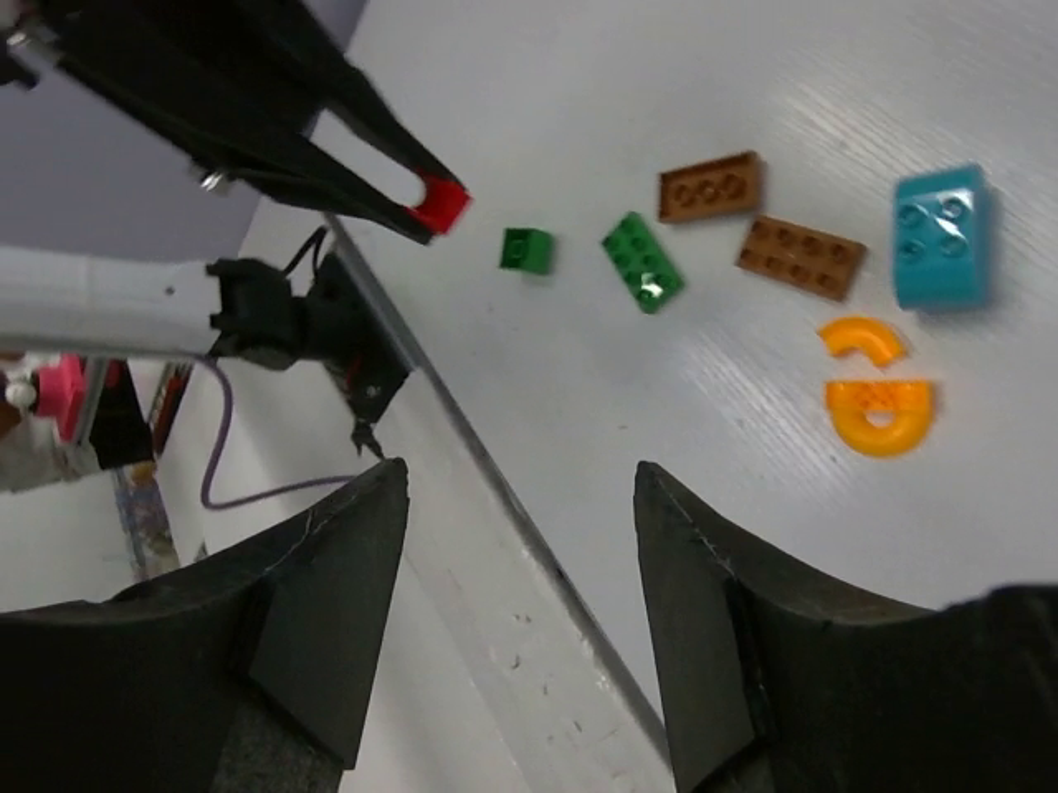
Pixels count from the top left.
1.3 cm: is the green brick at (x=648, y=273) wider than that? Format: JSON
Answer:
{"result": true}
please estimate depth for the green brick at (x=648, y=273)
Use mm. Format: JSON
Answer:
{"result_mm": 420}
